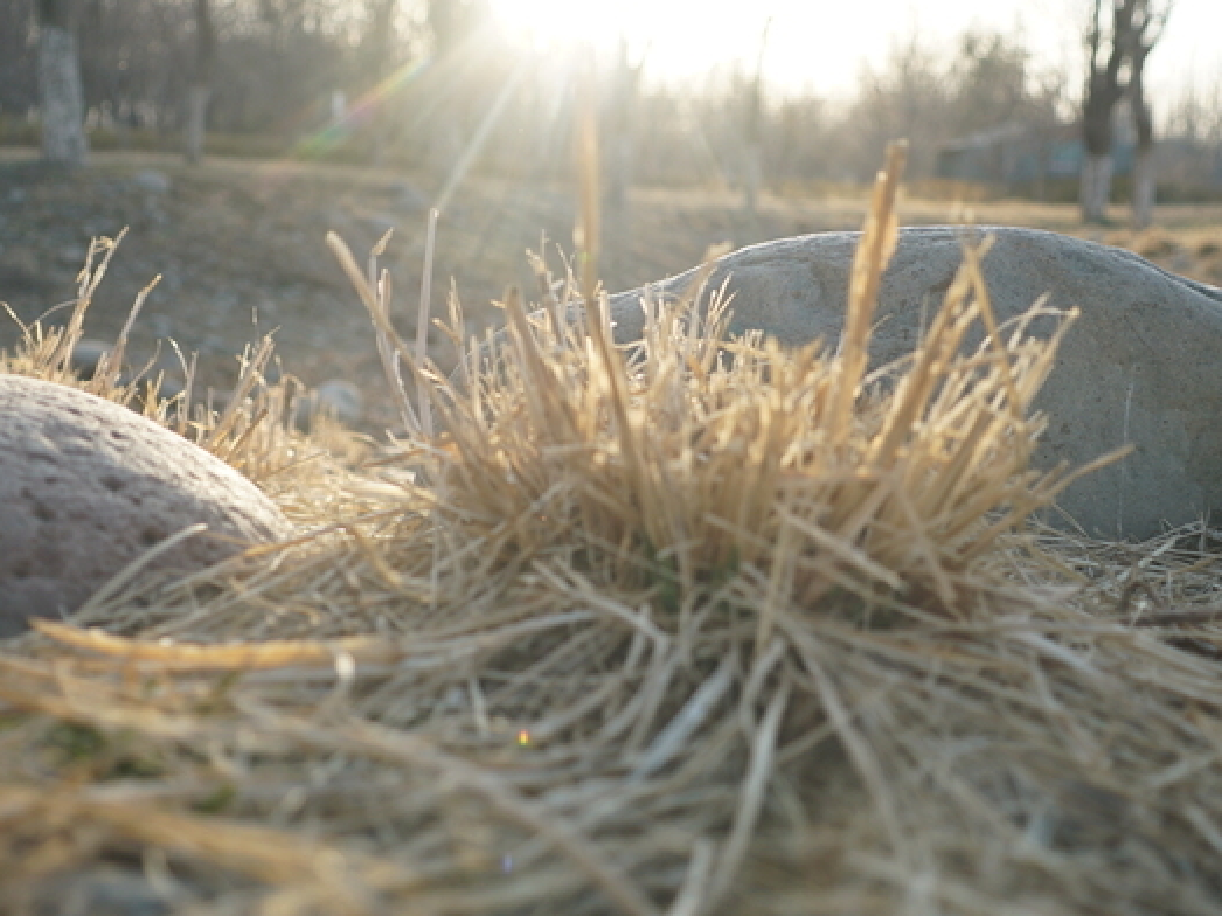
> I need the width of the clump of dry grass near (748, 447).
~28.6 cm
